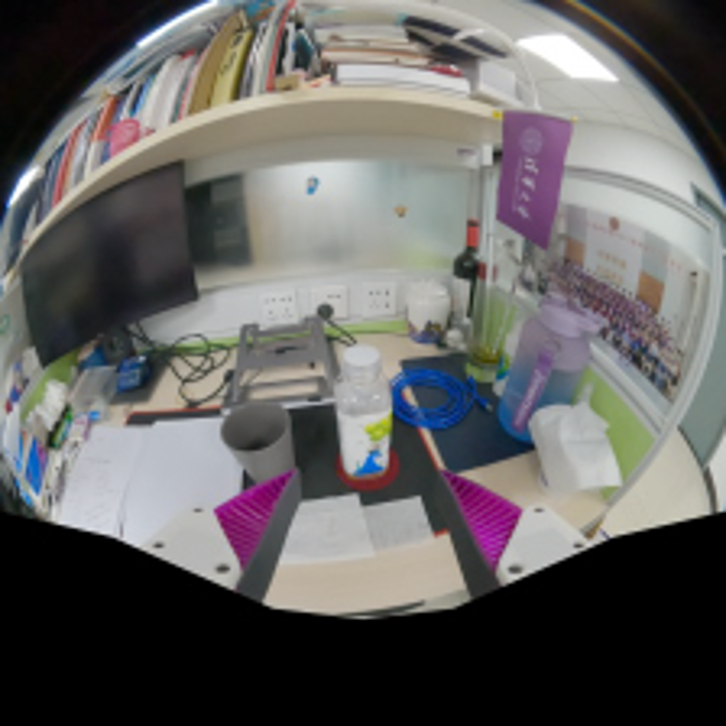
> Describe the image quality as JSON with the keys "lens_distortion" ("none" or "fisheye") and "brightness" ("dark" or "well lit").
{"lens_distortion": "fisheye", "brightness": "well lit"}
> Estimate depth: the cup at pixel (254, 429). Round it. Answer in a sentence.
The distance between the camera and the cup at pixel (254, 429) comes out to 0.35 m.
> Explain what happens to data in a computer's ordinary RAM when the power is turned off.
It is lost, because ordinary RAM needs power to keep its contents.
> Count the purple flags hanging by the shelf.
One flag
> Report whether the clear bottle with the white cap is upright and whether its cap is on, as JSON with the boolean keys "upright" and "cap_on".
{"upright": true, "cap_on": true}
